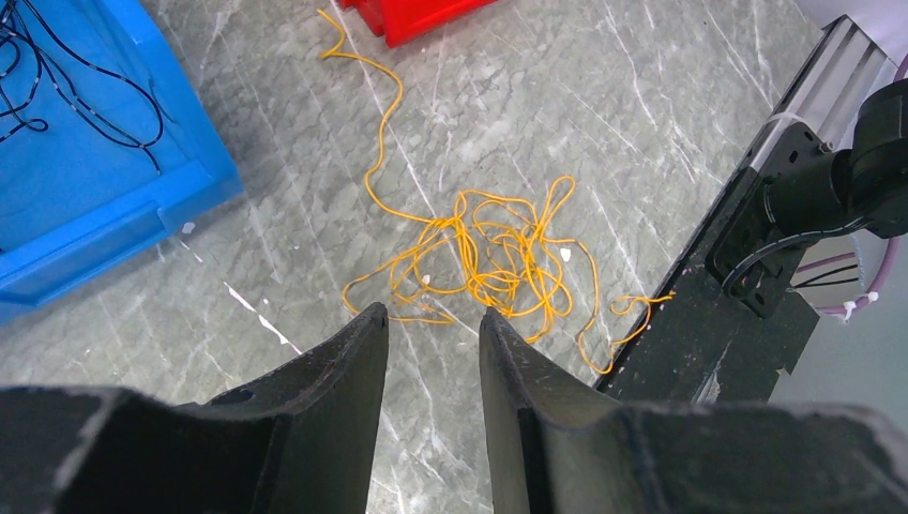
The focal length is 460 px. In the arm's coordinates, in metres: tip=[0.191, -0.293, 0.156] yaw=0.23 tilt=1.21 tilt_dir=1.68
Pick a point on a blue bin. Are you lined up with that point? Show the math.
Blue bin: pixel (74, 193)
Going straight down, the gripper lands at: (371, 354)
Offset right in the picture ~ -0.167 m
Offset up in the picture ~ 0.077 m
Picture right, in the arm's axes = (cos(yaw), sin(yaw)) = (cos(0.23), sin(0.23)) = (0.974, 0.228)
Picture up, in the arm's axes = (-sin(yaw), cos(yaw)) = (-0.228, 0.974)
Move = offset right * picture right + offset up * picture up = -0.167 * (0.974, 0.228) + 0.077 * (-0.228, 0.974) = (-0.180, 0.037) m
New position = tip + move = (0.191, -0.293) + (-0.180, 0.037) = (0.011, -0.256) m
Distance to move = sqrt((-0.180)**2 + 0.037**2) = 0.184 m
Lined up (within 0.02 m)? 0.184 >= 0.02, so no
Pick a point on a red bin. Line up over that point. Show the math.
Red bin: pixel (398, 20)
Going straight down, the gripper lands at: (371, 354)
Offset right in the picture ~ -0.004 m
Offset up in the picture ~ 0.203 m
Picture right, in the arm's axes = (cos(yaw), sin(yaw)) = (cos(0.23), sin(0.23)) = (0.974, 0.228)
Picture up, in the arm's axes = (-sin(yaw), cos(yaw)) = (-0.228, 0.974)
Move = offset right * picture right + offset up * picture up = -0.004 * (0.974, 0.228) + 0.203 * (-0.228, 0.974) = (-0.050, 0.197) m
New position = tip + move = (0.191, -0.293) + (-0.050, 0.197) = (0.141, -0.096) m
Distance to move = sqrt((-0.050)**2 + 0.197**2) = 0.203 m
Lined up before moving (within 0.02 m)? 0.203 >= 0.02, so no
